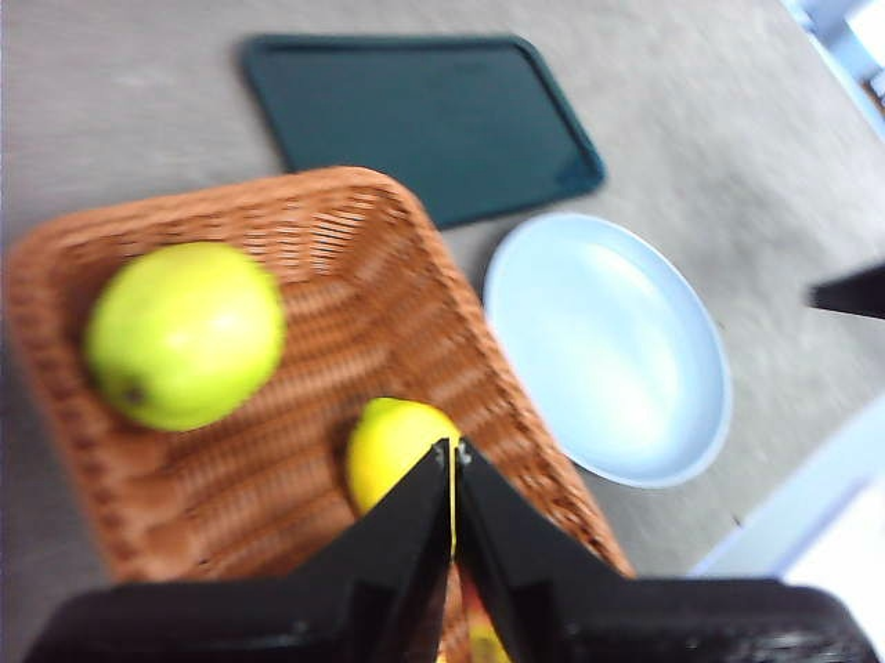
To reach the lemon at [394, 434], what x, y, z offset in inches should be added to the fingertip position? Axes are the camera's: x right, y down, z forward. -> (-1.1, 0.8, 6.1)
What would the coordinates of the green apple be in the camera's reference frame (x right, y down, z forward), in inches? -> (-4.1, 0.0, 9.6)
